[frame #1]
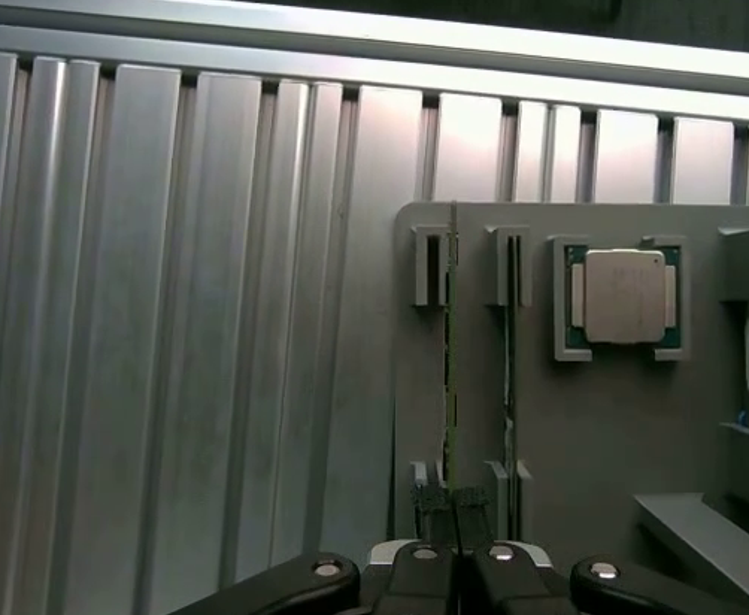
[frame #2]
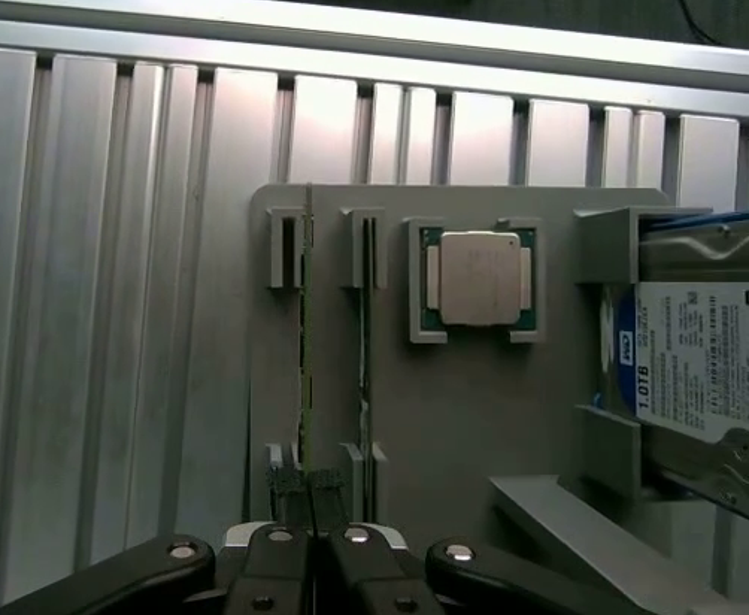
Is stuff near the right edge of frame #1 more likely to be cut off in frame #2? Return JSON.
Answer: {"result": "no"}
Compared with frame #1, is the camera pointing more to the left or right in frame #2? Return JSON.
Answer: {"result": "right"}
